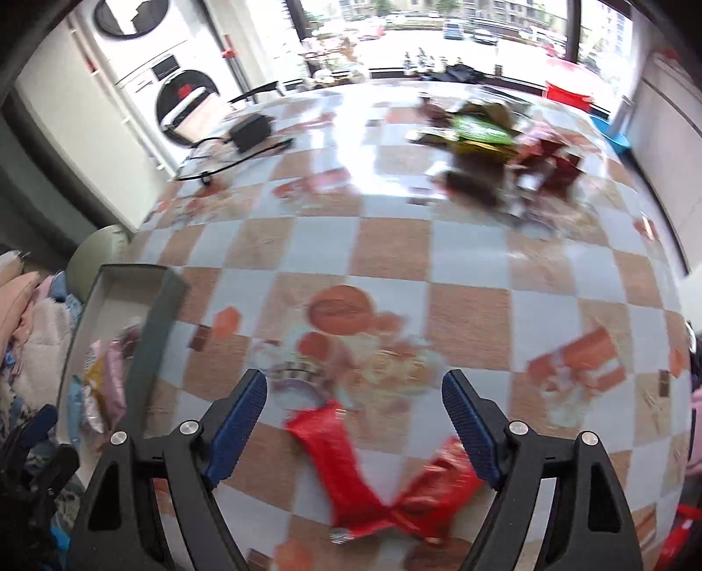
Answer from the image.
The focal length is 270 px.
<question>Which of pixel (x=221, y=474) and pixel (x=227, y=508) is at the front, depth-wise?</question>
<answer>pixel (x=221, y=474)</answer>
<question>Estimate the extra distance from the camera to pixel (x=421, y=292) compared with pixel (x=336, y=465). I need it in m.</question>
<answer>0.057</answer>
<question>How far from the camera would you say pixel (x=525, y=105) is? I need it in m.</question>
<answer>0.261</answer>
<question>Please determine how far apart pixel (x=227, y=508) and pixel (x=252, y=300) are. I need it in m.</question>
<answer>0.179</answer>
